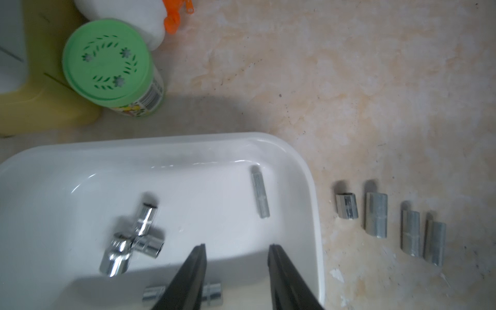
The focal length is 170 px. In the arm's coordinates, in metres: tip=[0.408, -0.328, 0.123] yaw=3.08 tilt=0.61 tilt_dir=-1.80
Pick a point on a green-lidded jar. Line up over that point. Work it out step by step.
Green-lidded jar: at (111, 72)
Going straight down, the gripper lands at: (231, 216)
Offset right in the image ≈ -0.105 m
Offset up in the image ≈ 0.123 m
Image right, in the arm's axes = (cos(yaw), sin(yaw)) = (cos(3.08), sin(3.08)) = (-0.998, 0.062)
Image up, in the arm's axes = (-sin(yaw), cos(yaw)) = (-0.062, -0.998)
Move = offset right · image right + offset up · image up = -0.105 · (-0.998, 0.062) + 0.123 · (-0.062, -0.998) = (0.097, -0.129) m
Target = tip + move = (0.408, -0.328) + (0.097, -0.129) = (0.505, -0.457) m
Distance to move = √(0.097² + (-0.129)²) = 0.161 m
Lined up before moving (within 0.02 m)? 0.161 ≥ 0.02, so no
